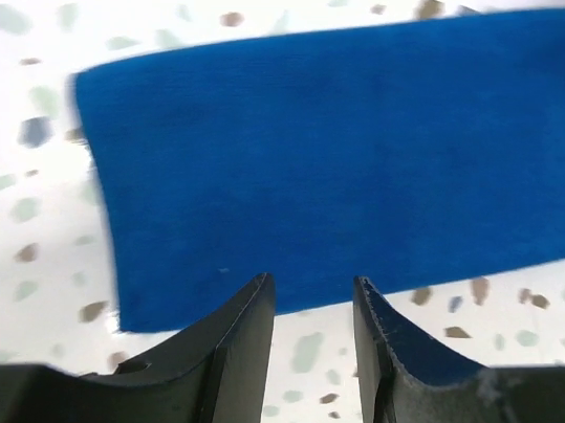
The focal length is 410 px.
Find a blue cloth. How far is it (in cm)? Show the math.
Location: (408, 155)
Edge pixels: (350, 30), (387, 291)
Apparent span = sqrt((387 - 350)**2 + (291 - 30)**2) = 264 px
Real span ~ 14.8 cm
Depth = focal length * real span / apparent span = 410 * 14.8 / 264 = 23.0 cm
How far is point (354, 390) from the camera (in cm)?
25.7
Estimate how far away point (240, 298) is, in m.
0.116
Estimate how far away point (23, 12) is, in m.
0.200
